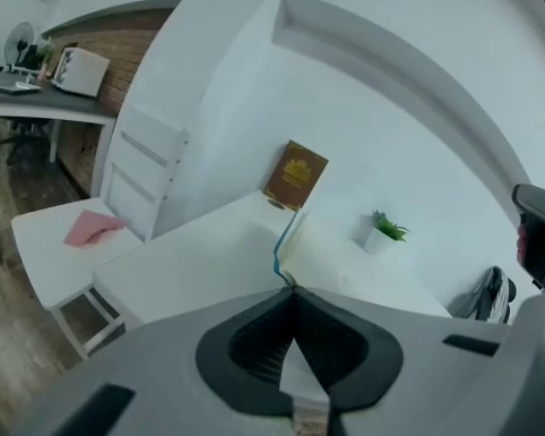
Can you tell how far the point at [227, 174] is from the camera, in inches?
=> 27.7 inches
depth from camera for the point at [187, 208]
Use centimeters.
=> 73.0 centimeters
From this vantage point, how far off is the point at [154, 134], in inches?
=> 19.1 inches
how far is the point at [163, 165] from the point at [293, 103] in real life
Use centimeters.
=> 52.6 centimeters
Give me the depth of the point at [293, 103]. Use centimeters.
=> 57.5 centimeters
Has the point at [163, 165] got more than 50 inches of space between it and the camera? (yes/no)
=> no
